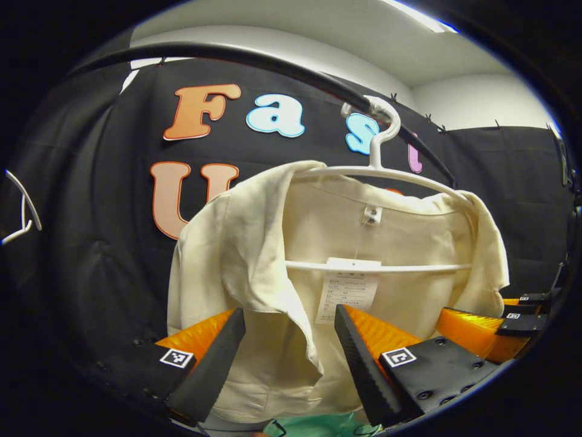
distance camera to the cream shirt @ (242, 243)	6.0 in
camera depth of point (248, 98)	24.8 in
distant one of point (354, 362), point (200, 170)	Point (200, 170)
point (143, 265) vs point (310, 230) nearer	Point (310, 230)
